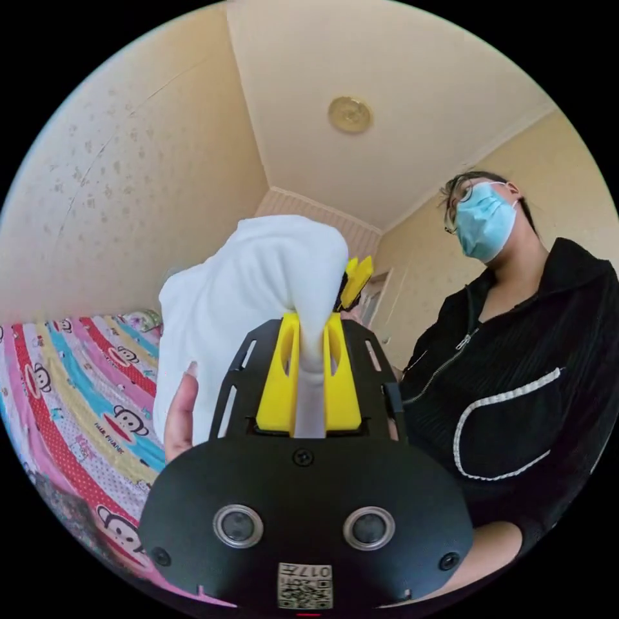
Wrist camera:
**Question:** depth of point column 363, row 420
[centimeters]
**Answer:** The camera is 6.4 cm from point column 363, row 420.

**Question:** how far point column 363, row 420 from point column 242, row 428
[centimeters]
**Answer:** That's roughly 4.7 cm.

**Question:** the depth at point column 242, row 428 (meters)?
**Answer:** Close to 0.058 m.

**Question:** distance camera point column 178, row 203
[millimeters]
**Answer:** 1290 mm or so.

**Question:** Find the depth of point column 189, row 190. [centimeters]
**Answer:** 131.7 cm or so.

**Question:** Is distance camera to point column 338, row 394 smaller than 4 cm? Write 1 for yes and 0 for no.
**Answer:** 0

